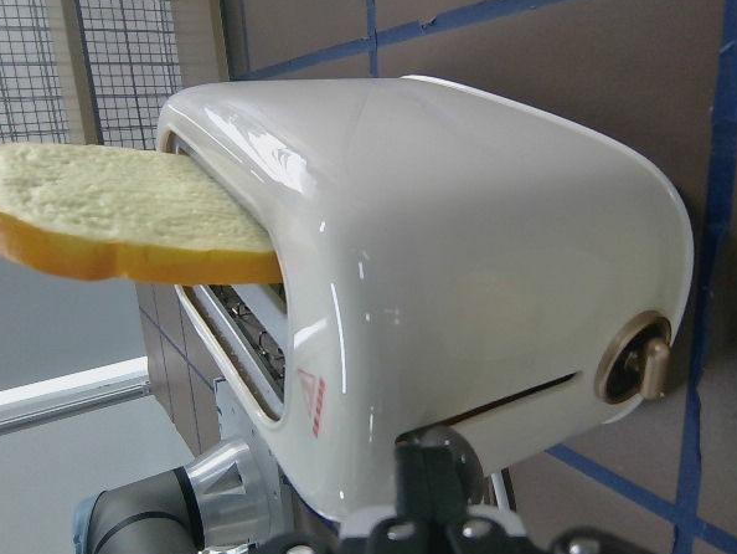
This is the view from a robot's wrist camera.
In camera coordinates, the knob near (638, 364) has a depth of 21 centimetres.
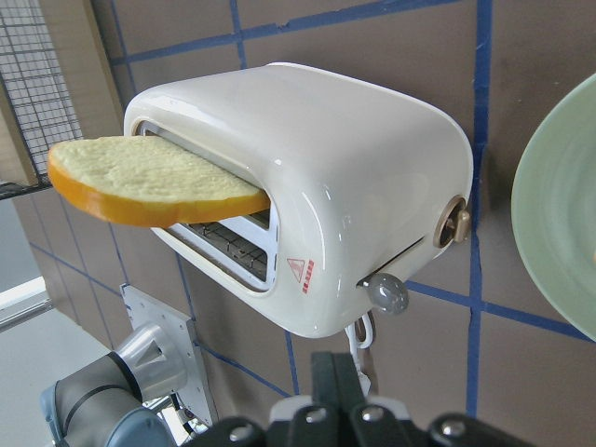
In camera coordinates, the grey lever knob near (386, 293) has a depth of 23 centimetres.
